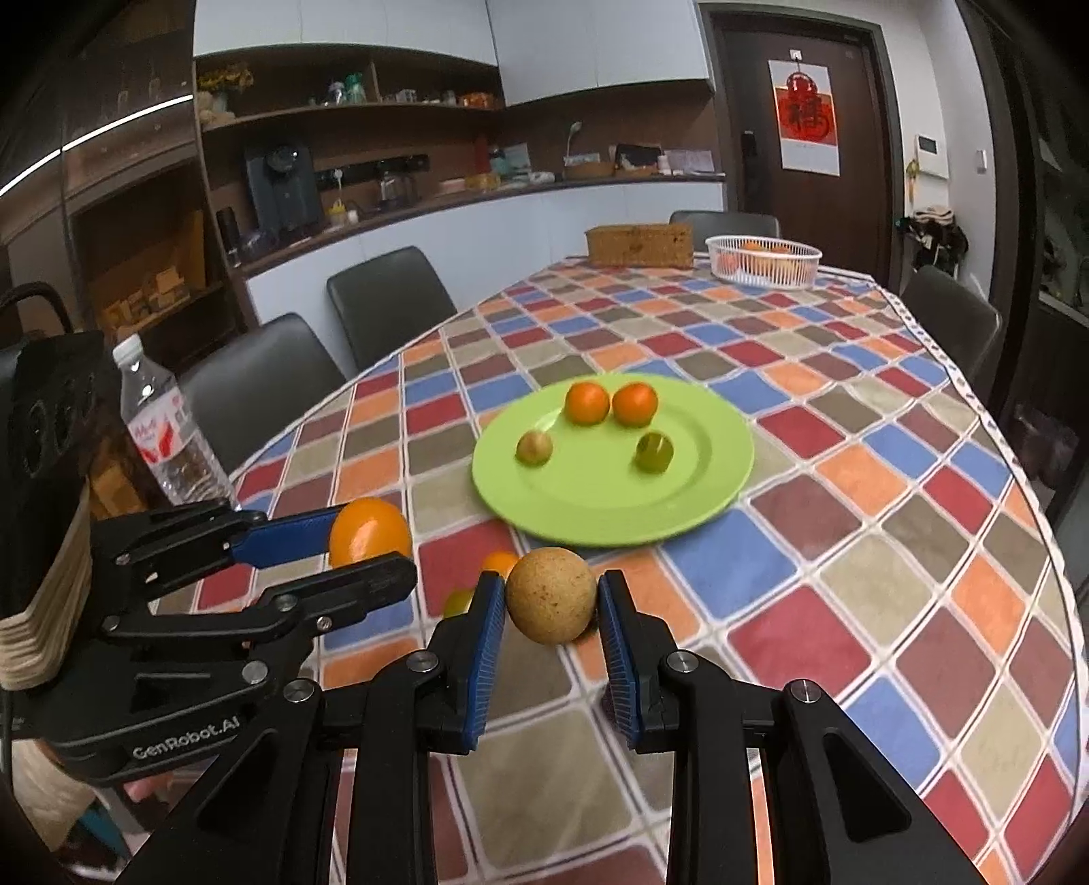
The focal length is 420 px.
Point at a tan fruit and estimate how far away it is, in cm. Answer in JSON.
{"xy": [550, 595], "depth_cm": 10.8}
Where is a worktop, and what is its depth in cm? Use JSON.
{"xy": [850, 517], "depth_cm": 24.4}
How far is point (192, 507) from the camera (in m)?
0.129
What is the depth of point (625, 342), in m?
0.527
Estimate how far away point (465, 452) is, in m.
0.377
